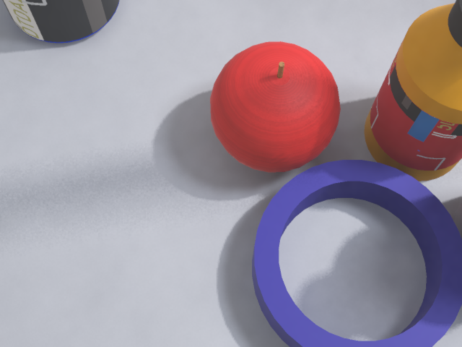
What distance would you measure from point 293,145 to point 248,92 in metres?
0.032

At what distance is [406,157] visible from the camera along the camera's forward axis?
0.307m

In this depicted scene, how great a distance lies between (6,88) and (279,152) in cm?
16.4

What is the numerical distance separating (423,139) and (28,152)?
0.203 metres

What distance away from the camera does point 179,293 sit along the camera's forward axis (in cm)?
30.4

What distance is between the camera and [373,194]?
1.026 feet

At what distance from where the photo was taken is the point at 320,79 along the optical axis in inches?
11.32

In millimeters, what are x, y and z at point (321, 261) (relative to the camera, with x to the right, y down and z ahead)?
(46, 44, 311)

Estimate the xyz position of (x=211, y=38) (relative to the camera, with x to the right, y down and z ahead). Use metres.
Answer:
(-0.011, -0.078, 0.360)

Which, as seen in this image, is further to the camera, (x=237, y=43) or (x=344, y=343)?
(x=237, y=43)

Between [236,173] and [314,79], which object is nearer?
[314,79]

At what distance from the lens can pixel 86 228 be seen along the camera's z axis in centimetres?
31.6

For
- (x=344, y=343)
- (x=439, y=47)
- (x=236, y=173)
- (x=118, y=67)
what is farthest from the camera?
(x=118, y=67)

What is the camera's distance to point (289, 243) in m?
0.314

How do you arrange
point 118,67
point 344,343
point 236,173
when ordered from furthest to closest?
point 118,67, point 236,173, point 344,343

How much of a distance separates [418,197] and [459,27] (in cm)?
9.1

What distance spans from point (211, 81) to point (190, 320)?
5.25 inches

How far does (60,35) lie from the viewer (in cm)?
34.6

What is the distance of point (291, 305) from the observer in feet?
0.913

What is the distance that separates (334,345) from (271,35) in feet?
0.594

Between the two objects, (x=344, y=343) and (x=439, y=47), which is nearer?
(x=439, y=47)

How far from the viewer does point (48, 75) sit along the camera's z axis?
0.349 m

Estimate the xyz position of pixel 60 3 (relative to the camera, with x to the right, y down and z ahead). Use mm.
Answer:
(-89, -88, 322)
